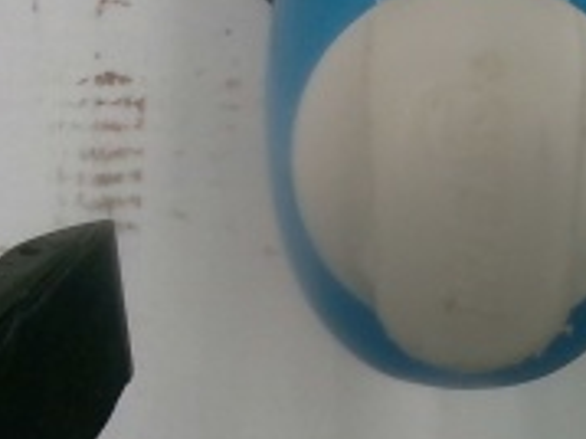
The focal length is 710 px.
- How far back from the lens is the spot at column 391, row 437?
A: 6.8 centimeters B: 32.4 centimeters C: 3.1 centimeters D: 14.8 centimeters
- B
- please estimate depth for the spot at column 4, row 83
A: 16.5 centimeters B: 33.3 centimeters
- B
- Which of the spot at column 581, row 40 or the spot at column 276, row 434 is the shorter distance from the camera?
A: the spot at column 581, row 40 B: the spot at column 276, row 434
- A
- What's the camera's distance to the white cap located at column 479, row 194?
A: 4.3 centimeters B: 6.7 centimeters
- B
